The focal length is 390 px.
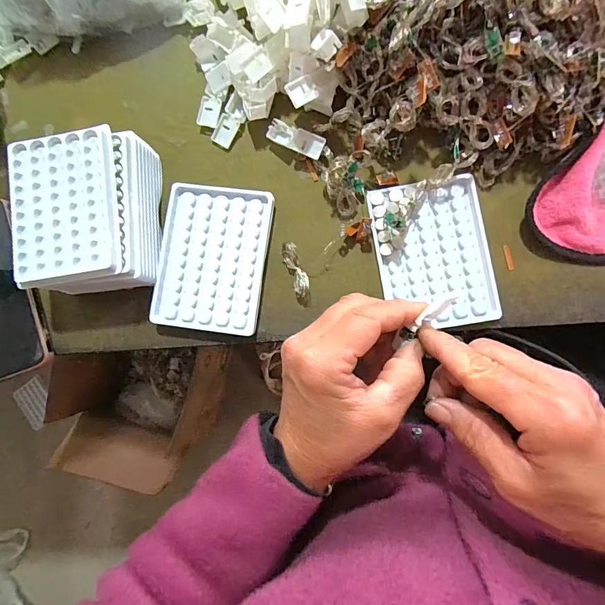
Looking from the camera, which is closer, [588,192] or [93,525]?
[588,192]

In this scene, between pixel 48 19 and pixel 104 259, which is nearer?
pixel 104 259

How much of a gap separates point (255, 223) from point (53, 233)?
0.538 feet

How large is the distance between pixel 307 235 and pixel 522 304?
197 mm

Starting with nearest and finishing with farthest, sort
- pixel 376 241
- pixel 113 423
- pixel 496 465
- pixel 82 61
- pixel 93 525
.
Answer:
1. pixel 496 465
2. pixel 376 241
3. pixel 82 61
4. pixel 113 423
5. pixel 93 525

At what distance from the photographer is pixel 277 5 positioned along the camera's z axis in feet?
1.02

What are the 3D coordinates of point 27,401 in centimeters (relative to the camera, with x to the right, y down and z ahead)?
(-76.9, 27.8, 110.1)

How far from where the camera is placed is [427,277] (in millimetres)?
348

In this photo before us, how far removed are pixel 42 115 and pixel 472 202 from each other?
41.7 cm

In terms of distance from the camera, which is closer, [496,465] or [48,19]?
[496,465]

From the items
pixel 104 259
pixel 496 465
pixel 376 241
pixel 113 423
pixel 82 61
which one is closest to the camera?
pixel 496 465

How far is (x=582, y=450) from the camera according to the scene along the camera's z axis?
0.612 feet

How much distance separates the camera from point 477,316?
13.47 inches

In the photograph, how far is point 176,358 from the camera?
0.93 m

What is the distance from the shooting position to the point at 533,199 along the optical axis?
0.33 m

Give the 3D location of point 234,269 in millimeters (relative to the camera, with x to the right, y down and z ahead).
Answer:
(-61, -29, 352)

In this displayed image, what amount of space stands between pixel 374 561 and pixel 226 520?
0.09m

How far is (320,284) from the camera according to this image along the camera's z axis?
355mm

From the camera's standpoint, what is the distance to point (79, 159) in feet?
1.06

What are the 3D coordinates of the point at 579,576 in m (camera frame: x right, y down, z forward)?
(0.162, 0.160, 0.230)

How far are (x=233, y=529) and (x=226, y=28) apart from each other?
1.266 feet

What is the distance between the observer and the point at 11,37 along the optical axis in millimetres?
385

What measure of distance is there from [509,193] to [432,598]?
31.1 centimetres
